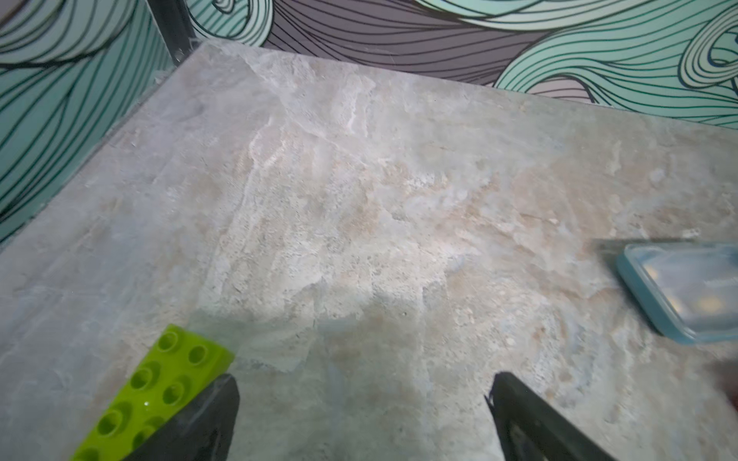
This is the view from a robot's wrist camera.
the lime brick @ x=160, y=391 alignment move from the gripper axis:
left by 9.6 cm and down by 2.9 cm
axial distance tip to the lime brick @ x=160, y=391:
1.5 cm
